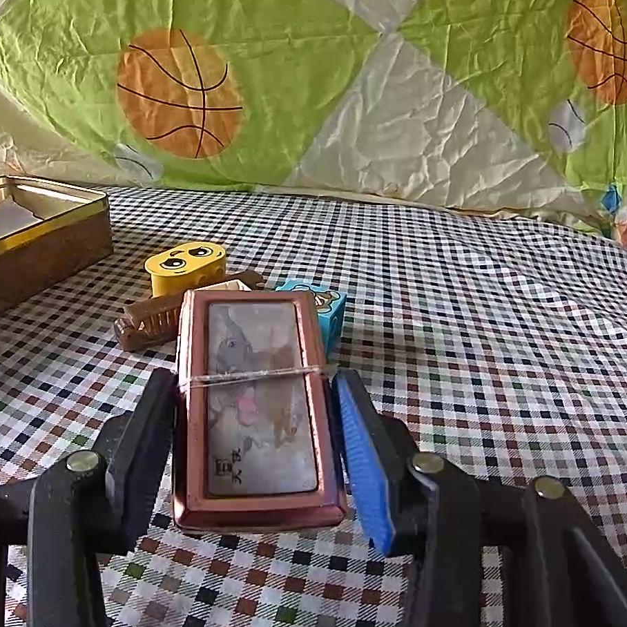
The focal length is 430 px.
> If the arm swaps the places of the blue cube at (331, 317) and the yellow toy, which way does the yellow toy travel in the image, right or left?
Right
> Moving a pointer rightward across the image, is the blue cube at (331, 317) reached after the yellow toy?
Yes
